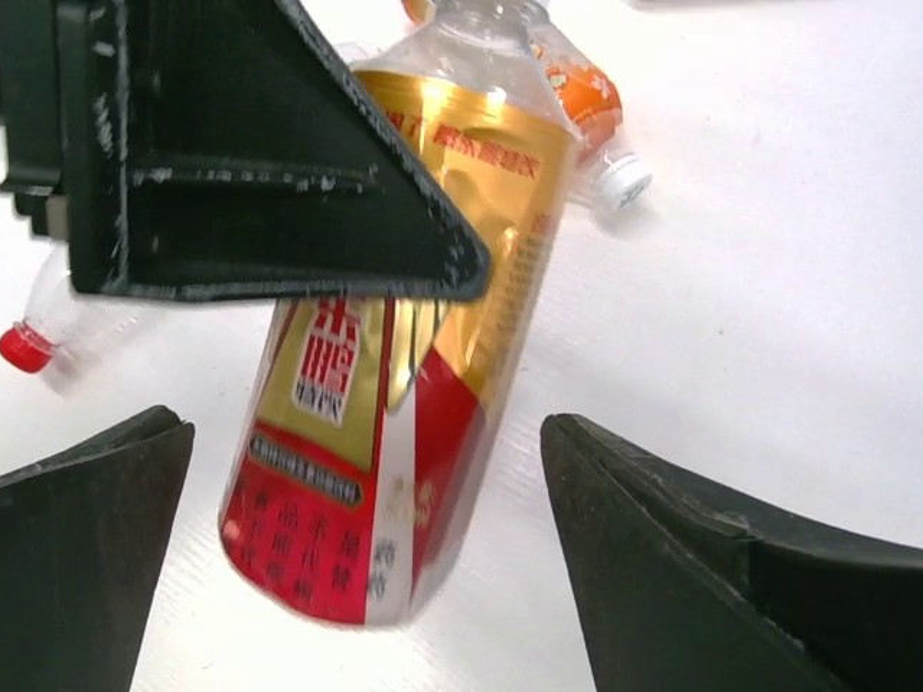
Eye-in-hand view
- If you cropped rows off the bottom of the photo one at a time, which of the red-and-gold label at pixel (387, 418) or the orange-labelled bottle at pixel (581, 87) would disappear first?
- The red-and-gold label.
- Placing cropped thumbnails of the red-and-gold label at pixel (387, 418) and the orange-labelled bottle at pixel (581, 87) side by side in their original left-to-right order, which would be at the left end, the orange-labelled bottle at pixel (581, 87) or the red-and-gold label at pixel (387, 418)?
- The red-and-gold label.
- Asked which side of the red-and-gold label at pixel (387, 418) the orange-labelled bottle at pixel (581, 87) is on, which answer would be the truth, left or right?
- Right.
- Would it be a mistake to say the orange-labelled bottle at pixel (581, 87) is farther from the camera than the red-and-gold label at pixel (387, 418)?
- No.
